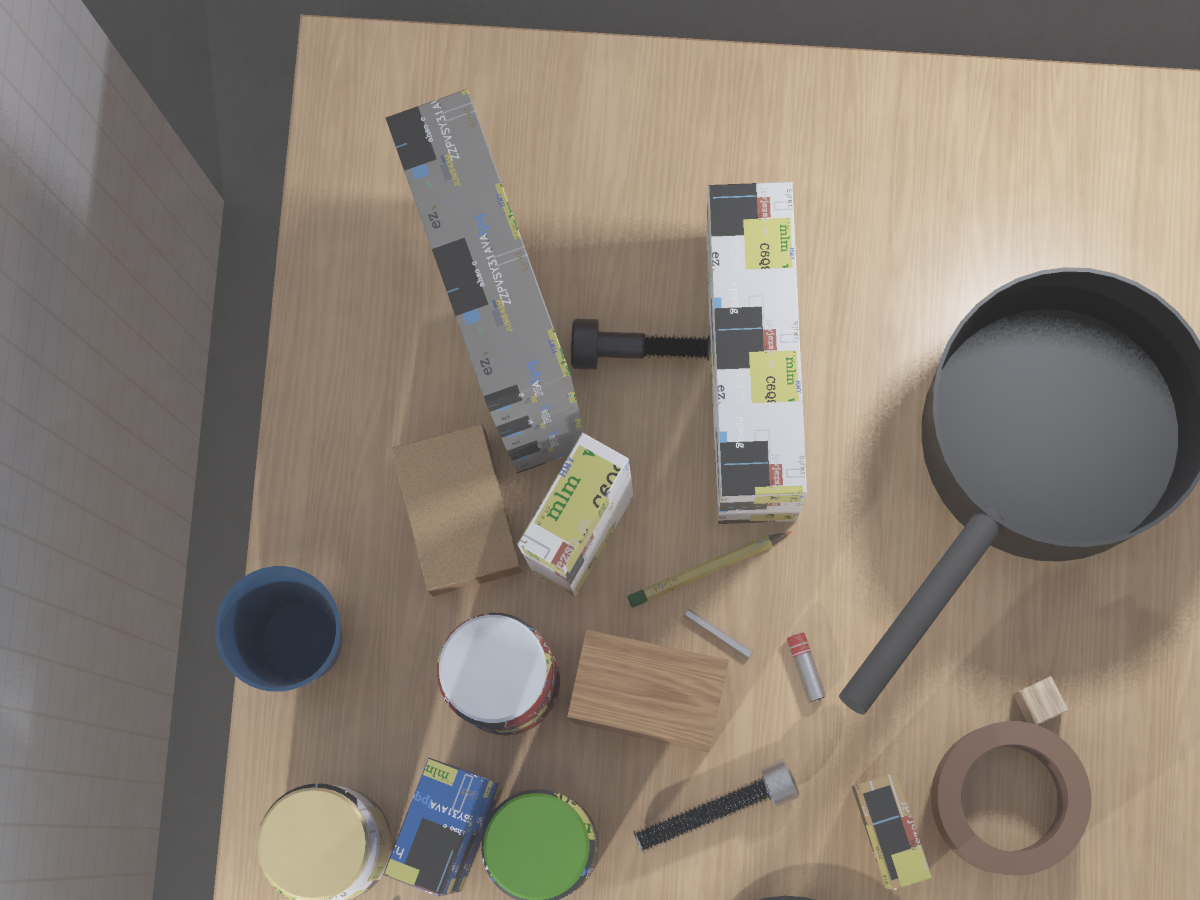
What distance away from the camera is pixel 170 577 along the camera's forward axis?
2.402 metres

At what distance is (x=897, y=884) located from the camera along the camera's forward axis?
1.689 meters

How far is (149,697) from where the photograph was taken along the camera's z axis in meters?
2.345

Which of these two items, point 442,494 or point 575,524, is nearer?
point 575,524

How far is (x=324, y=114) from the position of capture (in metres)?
1.877

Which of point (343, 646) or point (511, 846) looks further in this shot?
point (343, 646)

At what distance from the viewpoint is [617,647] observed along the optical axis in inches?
67.20

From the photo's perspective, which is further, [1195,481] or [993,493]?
[993,493]

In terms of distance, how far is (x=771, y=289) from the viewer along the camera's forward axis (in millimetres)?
1691

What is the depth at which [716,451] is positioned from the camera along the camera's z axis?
1.761 metres

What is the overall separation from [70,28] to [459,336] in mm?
398

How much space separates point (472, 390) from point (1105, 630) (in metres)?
0.505

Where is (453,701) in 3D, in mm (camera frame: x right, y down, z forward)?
(-100, 172, 1660)

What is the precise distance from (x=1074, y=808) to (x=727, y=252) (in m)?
0.466

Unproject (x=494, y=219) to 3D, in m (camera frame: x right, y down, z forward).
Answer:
(-0.068, -0.148, 1.558)

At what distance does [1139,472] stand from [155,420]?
953 millimetres

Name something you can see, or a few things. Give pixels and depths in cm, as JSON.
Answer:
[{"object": "jar", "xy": [498, 674], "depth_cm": 166.2}, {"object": "box", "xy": [755, 353], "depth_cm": 168.5}]

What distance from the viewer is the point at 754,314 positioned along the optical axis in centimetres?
168.9
